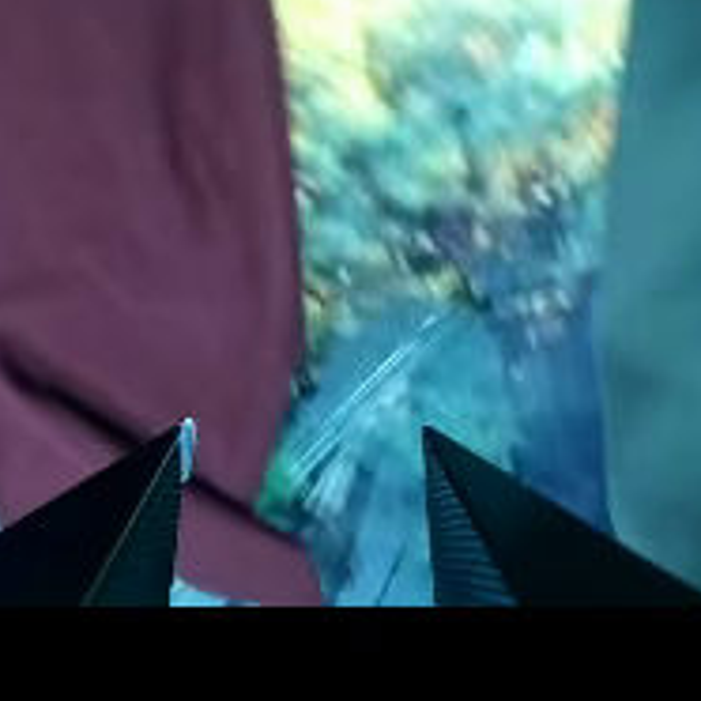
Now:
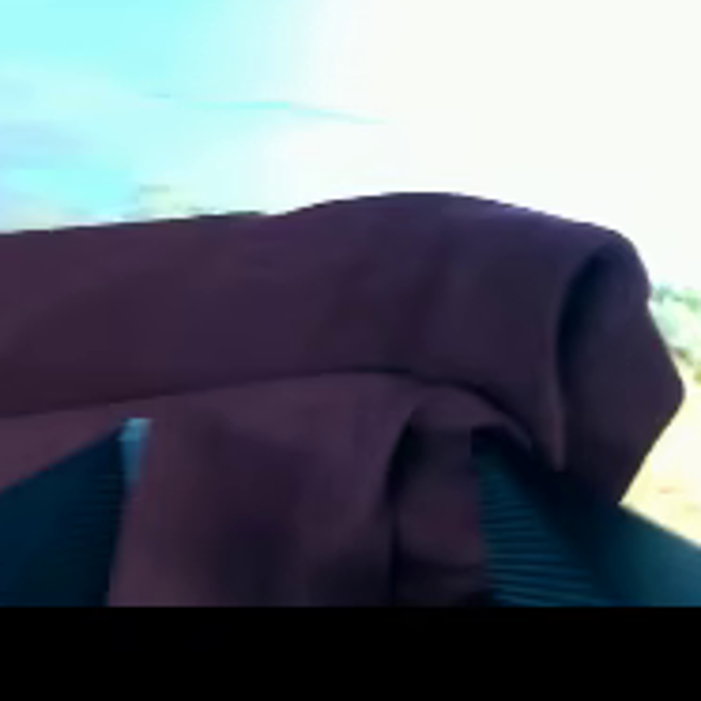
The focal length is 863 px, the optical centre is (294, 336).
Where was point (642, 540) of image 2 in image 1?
on the gripper
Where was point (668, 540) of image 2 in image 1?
on the gripper
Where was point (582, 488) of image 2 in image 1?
on the gripper
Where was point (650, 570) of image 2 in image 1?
on the gripper
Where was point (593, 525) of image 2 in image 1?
on the gripper
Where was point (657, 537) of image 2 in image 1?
on the gripper
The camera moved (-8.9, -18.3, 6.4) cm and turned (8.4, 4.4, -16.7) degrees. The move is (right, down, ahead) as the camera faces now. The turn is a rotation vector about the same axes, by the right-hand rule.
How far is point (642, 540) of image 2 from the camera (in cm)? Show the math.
Same point in image 1: it moves with the camera, so can't triangulate
Estimated depth ~ 13.8 cm
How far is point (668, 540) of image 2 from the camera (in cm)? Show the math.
Same point in image 1: it moves with the camera, so can't triangulate
Estimated depth ~ 13.9 cm
